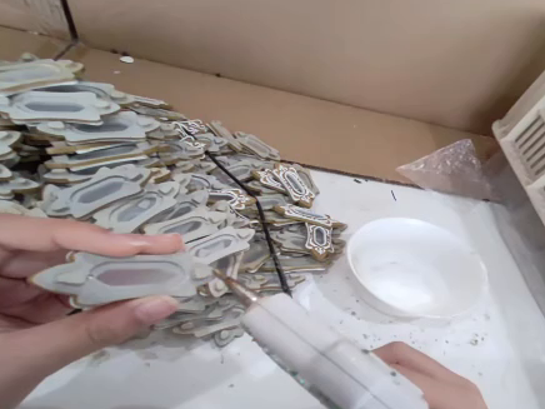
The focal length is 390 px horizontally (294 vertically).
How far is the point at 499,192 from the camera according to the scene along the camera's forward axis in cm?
43.2

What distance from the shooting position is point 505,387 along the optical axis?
24.8cm

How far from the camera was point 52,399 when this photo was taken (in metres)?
0.219

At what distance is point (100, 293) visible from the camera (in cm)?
13.4

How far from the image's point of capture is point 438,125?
54.3cm

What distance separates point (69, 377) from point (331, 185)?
298mm

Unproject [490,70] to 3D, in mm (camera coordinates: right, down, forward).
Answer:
(257, -206, 468)

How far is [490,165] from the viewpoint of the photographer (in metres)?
0.461

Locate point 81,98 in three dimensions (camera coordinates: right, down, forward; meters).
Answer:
(-0.102, -0.075, 0.257)

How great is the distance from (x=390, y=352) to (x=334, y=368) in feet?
0.264

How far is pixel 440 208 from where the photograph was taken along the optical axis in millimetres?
404

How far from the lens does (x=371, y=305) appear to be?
0.967 ft

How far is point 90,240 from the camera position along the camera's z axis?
133 millimetres

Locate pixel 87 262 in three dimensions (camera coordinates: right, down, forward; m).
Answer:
(-0.057, 0.025, 0.133)
